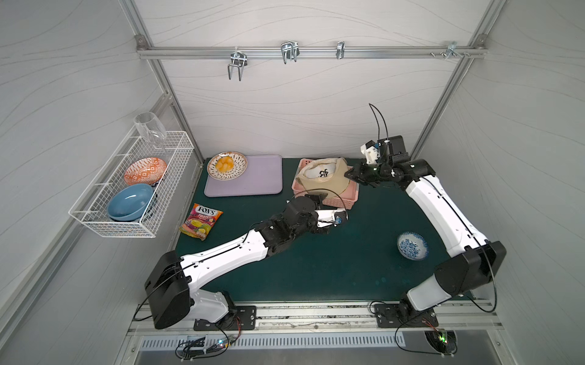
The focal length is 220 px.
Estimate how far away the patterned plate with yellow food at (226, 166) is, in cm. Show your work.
Opposite edges: (206, 166), (246, 166)
Physical size ≈ 20.4 cm
Size in the image = 246 - 206 = 40 px
Depth = focal length × physical size / size in the image = 220 × 20.4 / 40 = 112.2 cm
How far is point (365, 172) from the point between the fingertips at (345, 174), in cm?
10.9
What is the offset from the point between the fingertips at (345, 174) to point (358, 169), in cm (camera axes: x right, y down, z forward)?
1.7, -1.4, -10.8
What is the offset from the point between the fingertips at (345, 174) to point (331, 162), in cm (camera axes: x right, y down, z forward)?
-3.1, -5.3, 12.9
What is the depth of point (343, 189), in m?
0.763
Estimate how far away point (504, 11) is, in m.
0.725
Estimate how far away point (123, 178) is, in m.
0.666
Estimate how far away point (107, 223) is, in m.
0.553
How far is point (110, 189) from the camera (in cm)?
62.9
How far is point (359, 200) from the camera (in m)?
0.972
